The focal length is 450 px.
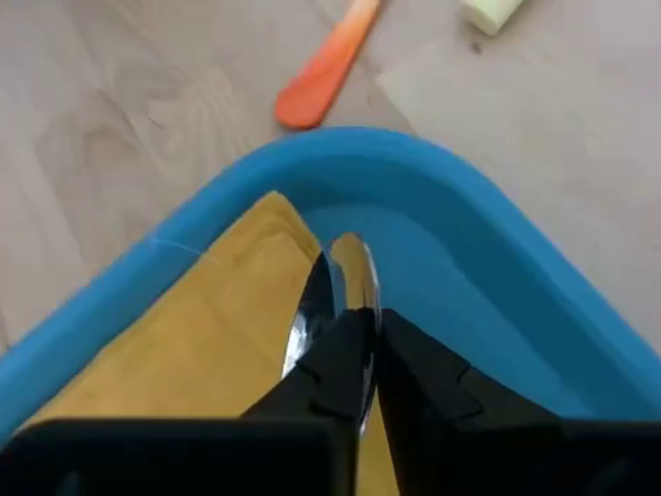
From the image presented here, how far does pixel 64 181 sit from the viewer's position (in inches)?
8.04

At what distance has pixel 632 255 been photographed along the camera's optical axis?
14.7 cm

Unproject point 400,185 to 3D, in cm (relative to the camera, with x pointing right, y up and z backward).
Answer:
(2.3, 2.1, -15.0)

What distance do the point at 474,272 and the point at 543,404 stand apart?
4.5 cm

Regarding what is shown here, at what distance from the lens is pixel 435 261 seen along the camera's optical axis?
0.155 metres

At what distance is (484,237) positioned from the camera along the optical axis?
0.138 metres

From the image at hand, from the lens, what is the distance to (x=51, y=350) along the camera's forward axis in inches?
6.22

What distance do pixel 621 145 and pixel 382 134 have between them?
0.084m

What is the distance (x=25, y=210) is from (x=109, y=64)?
8.0cm

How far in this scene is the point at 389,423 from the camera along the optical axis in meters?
0.089

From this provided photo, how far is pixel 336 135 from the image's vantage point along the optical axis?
0.150 meters

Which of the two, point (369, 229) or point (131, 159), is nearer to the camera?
point (369, 229)

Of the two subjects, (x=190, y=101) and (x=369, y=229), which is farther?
(x=190, y=101)

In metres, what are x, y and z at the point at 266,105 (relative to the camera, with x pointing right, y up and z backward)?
(-0.027, 0.060, -0.189)

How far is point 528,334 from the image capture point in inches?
5.58

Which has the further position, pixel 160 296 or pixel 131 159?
pixel 131 159

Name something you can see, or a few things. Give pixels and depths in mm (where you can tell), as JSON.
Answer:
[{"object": "orange handle", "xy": [324, 68], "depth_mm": 184}, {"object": "spoon", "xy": [335, 298]}]
